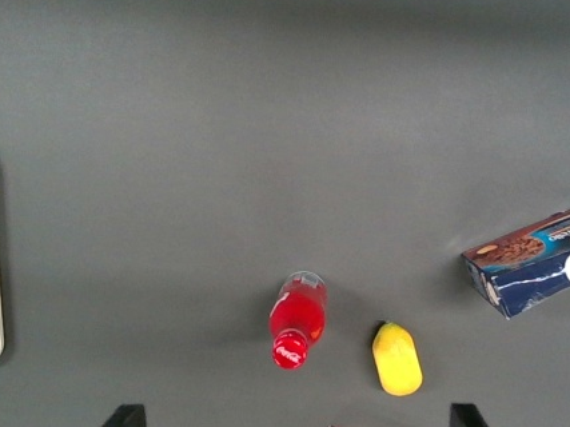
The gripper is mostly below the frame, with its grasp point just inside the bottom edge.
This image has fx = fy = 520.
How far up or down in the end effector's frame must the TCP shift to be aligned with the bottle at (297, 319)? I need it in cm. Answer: 5.8 cm down.
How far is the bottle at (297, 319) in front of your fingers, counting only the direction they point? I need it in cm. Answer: 29.5 cm.
